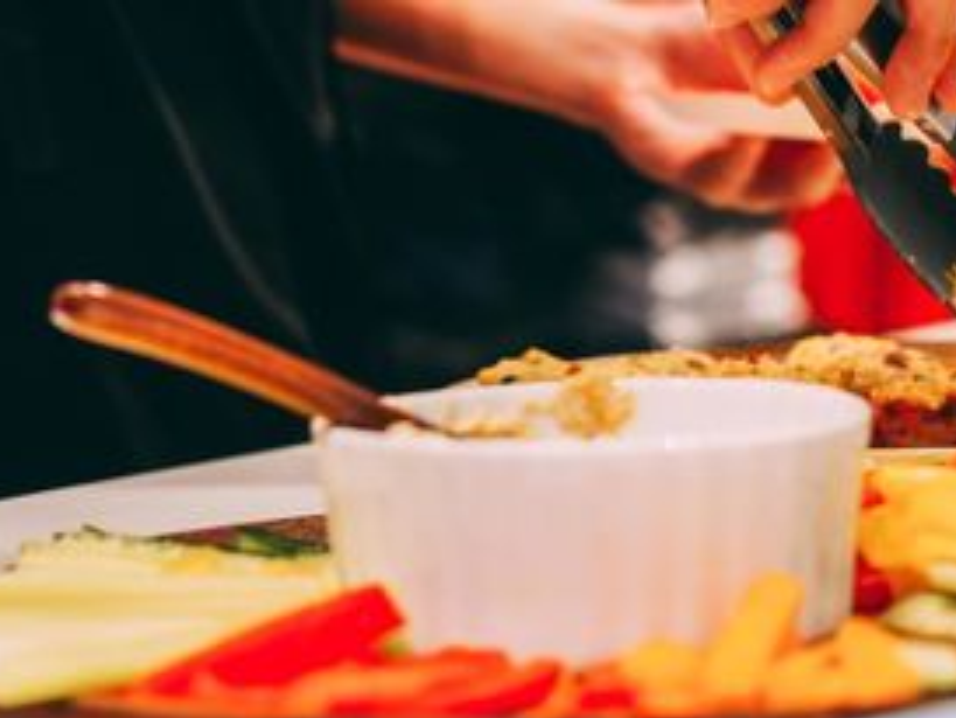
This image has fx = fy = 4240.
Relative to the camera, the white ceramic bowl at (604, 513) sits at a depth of 1016mm.
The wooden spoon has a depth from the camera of 1014mm.
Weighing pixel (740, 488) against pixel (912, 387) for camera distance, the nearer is pixel (740, 488).
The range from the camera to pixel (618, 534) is 1018mm.
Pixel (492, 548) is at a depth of 1020mm.
